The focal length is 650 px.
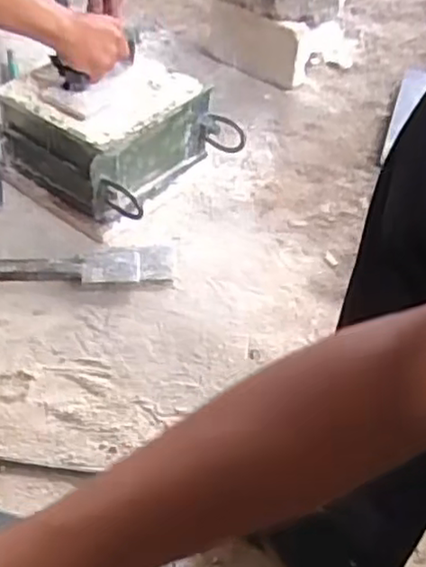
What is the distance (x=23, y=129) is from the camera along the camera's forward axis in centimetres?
97.9

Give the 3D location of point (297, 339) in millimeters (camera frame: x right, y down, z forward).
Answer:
(109, 78, 871)

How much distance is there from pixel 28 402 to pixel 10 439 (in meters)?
0.056

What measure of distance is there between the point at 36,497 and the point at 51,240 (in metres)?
0.408

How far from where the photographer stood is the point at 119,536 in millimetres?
290

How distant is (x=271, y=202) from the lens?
108.6 cm

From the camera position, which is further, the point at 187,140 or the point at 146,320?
the point at 187,140

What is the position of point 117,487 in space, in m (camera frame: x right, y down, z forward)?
(-0.045, 0.097, 0.296)

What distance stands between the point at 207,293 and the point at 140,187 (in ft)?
0.697

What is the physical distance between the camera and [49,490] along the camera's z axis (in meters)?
0.717

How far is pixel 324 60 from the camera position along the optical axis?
53.92 inches

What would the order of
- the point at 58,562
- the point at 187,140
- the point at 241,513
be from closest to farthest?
the point at 58,562 → the point at 241,513 → the point at 187,140

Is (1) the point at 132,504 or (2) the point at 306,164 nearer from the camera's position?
(1) the point at 132,504

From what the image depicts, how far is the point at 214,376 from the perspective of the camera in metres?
0.837

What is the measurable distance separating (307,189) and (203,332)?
0.350 meters

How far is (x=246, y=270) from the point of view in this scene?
38.17 inches

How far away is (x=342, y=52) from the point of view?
1408mm

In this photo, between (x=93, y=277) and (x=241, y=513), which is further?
(x=93, y=277)

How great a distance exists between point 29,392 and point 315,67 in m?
0.858

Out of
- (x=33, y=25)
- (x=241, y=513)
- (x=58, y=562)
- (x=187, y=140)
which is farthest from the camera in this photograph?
(x=187, y=140)

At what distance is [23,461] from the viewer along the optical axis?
2.423ft

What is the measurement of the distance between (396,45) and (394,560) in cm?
115.5

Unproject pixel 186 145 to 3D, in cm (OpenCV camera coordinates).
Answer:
(-4.5, -20.4, 107.9)
